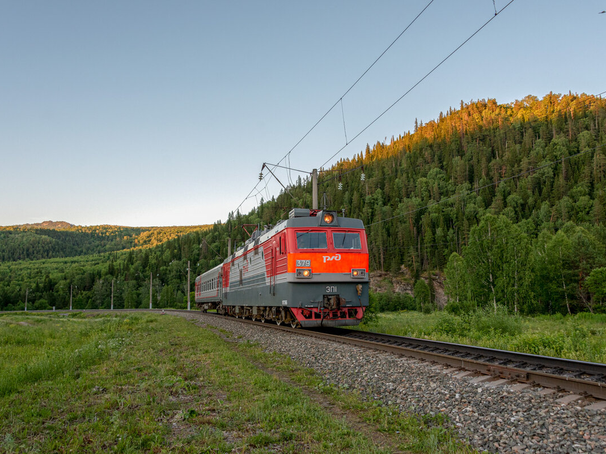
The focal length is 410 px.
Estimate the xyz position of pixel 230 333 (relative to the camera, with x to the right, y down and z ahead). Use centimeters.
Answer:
(-325, 478, 1857)

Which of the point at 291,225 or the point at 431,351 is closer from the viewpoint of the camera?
the point at 431,351

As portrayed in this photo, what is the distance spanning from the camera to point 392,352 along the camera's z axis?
35.3 feet

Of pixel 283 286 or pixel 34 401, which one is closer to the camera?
pixel 34 401

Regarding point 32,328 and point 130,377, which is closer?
point 130,377

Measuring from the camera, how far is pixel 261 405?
629 cm

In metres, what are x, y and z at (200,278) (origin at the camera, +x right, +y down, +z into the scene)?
(-11.34, 5.80, 46.03)

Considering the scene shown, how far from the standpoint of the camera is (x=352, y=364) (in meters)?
9.65

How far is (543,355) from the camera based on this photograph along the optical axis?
10.2 metres

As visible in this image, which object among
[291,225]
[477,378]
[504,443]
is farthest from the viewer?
[291,225]

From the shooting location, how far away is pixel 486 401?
6.12m

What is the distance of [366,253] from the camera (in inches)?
663

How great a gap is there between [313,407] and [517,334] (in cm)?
959

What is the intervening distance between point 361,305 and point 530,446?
12.1 meters

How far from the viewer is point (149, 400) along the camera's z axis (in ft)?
21.2

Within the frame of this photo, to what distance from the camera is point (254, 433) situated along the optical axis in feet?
17.1

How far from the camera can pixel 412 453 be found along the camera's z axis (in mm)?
4680

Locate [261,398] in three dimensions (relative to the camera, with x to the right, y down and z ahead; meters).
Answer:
(-0.70, 2.85, 6.89)

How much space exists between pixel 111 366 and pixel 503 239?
5090 cm

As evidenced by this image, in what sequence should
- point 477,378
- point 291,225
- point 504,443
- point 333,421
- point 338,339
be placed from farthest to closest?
point 291,225, point 338,339, point 477,378, point 333,421, point 504,443

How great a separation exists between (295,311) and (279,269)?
190 cm

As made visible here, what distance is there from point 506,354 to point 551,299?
67960 mm

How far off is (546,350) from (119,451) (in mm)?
9983
